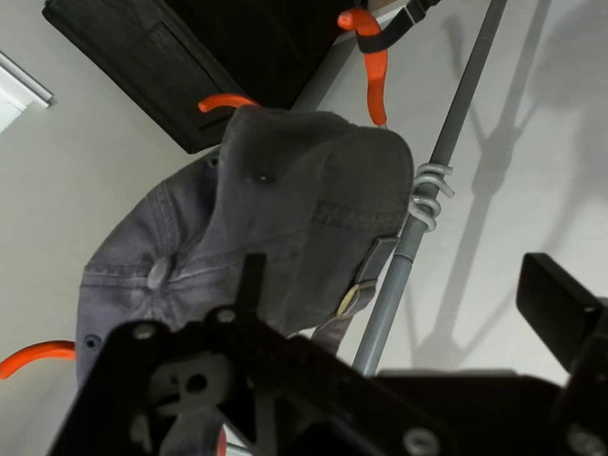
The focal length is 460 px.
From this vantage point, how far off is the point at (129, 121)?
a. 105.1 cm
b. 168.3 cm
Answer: b
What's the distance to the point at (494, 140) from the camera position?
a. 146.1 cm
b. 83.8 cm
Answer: b
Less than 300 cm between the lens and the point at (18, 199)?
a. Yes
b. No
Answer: a
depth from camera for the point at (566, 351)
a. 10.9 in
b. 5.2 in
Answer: b
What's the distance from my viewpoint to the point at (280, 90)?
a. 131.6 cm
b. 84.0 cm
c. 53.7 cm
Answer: a
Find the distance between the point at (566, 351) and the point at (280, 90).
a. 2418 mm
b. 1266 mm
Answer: b
